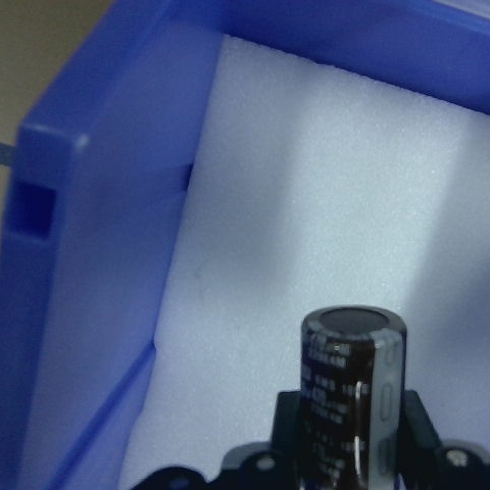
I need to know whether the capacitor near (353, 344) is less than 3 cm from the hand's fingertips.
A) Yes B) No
B
